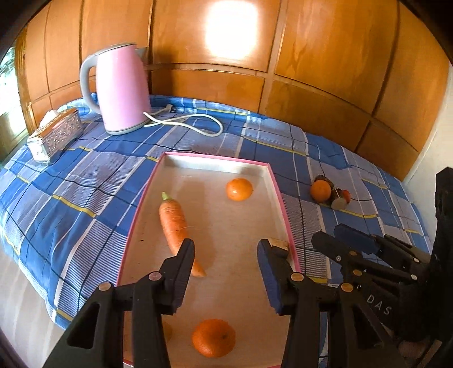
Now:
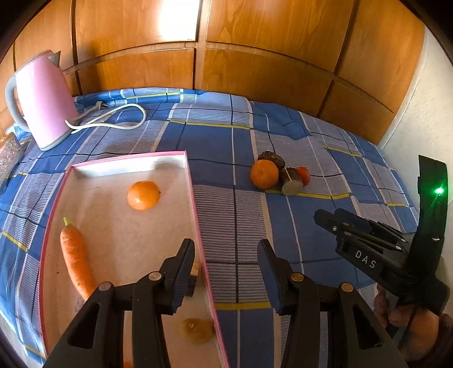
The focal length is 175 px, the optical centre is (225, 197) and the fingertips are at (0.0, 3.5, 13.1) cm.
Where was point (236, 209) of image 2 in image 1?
[302, 212]
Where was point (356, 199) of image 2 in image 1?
[381, 220]
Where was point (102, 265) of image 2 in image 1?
[197, 238]
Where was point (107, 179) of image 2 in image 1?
[197, 172]
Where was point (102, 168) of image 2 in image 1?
[195, 161]
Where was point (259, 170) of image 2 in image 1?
[318, 187]
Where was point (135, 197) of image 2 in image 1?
[234, 190]
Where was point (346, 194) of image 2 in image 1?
[374, 215]
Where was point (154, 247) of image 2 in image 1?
[247, 230]
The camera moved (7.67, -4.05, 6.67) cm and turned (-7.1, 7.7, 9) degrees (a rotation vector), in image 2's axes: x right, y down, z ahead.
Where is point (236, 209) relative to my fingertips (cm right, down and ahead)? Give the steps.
Match in image 1: (302, 212)
Lens distortion: too large to triangulate
Estimated depth ≈ 21.7 cm
Right of the camera = (x − centre x) × depth / focal length = (236 − 225) × 21.7 / 175 = 1.4 cm
Down from the camera = (y − centre y) × depth / focal length = (209 − 197) × 21.7 / 175 = 1.5 cm
Offset = (right, down, depth) − fingertips = (1.4, 1.5, 21.7) − (0.0, 3.5, 13.1) = (1.4, -2.0, 8.6) cm
Would the fingertips close on that exact spot? no
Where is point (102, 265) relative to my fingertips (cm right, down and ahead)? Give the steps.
Match in image 1: (197, 238)
Lens distortion: too large to triangulate
Estimated depth ≈ 14.2 cm
Right of the camera ≈ -13.2 cm
Down from the camera ≈ 7.4 cm
Offset = (right, down, depth) − fingertips = (-13.2, 7.4, 14.2) − (0.0, 3.5, 13.1) = (-13.2, 3.9, 1.1) cm
Would the fingertips close on that exact spot? no
